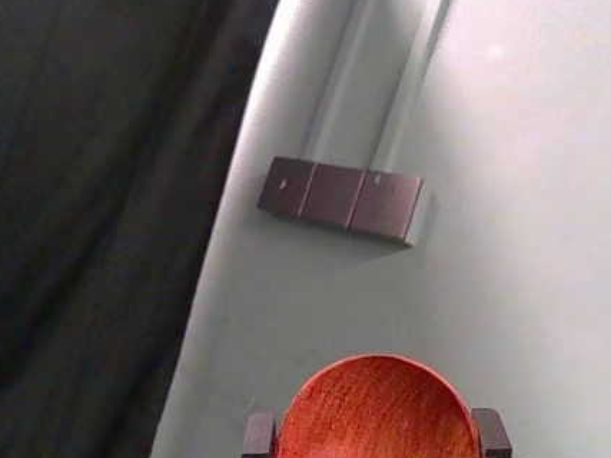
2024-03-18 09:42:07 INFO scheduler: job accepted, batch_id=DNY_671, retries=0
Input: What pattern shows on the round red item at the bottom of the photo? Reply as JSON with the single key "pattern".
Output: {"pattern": "streaky, wood-like grain"}
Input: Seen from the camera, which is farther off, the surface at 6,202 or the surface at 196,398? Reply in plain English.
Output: The surface at 196,398, by depth.
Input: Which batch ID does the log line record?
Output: DNY_671
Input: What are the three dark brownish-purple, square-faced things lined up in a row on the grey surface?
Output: Rectangular blocks
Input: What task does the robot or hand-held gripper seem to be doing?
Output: It seems to be gripping or picking up a round red object.
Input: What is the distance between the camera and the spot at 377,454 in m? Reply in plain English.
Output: Estimated at 0.161 meters.
